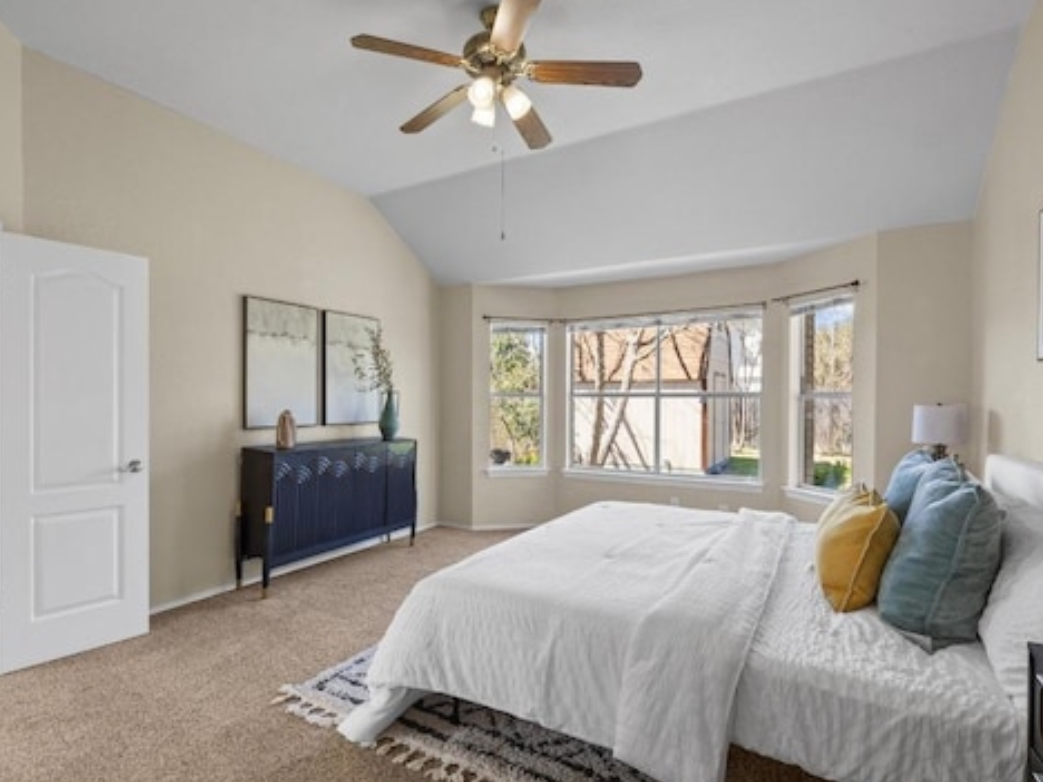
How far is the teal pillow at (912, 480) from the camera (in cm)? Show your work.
Endpoints: (947, 456), (898, 521)
Physical span ≈ 32.3 cm
Span in the image = √((947 − 898)² + (521 − 456)²) = 81 px
Focal length ≈ 580 px
Depth = focal length × physical span ÷ span in the image = 580 × 32.3 ÷ 81 = 231.3 cm
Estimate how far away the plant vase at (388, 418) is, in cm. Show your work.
Endpoints: (389, 390), (389, 441)
Physical span ≈ 40.5 cm
Span in the image = 441 − 390 = 51 px
Depth = focal length × physical span ÷ span in the image = 580 × 40.5 ÷ 51 = 460.6 cm
